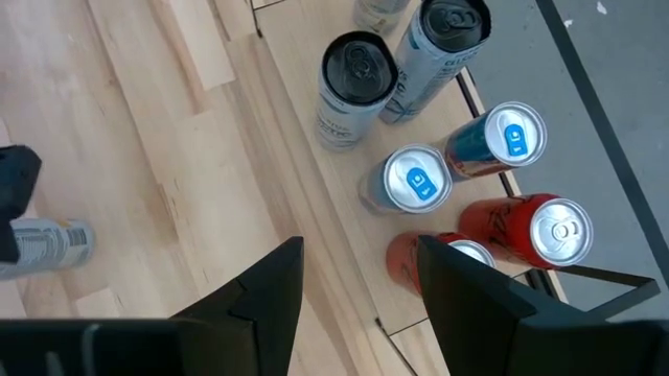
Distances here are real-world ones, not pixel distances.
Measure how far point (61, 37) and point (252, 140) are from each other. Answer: About 269 mm, straight-line.
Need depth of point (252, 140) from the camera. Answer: 425 mm from the camera.
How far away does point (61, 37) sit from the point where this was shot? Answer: Estimated at 417 mm.
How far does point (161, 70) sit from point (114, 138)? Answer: They're about 102 mm apart.
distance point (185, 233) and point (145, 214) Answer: That's roughly 53 mm.
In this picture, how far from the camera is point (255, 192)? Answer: Roughly 420 mm.
